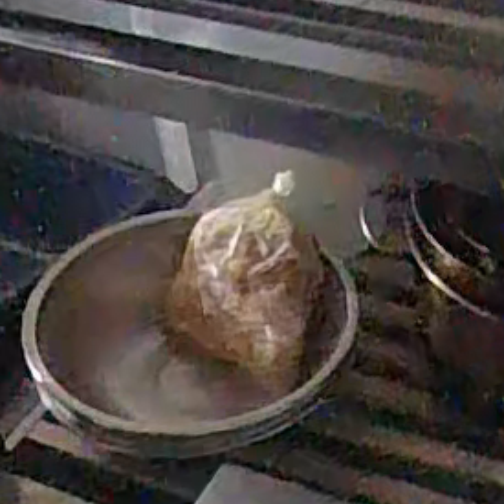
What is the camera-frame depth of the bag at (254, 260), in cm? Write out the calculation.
Edge pixels: (277, 172), (277, 374)
Actual size across the line of sight ≈ 16.8 cm
Apparent size = 374 - 172 = 202 px
Focal length ≈ 1040 px
Depth = focal length * actual size / apparent size = 1040 * 16.8 / 202 = 86.5 cm
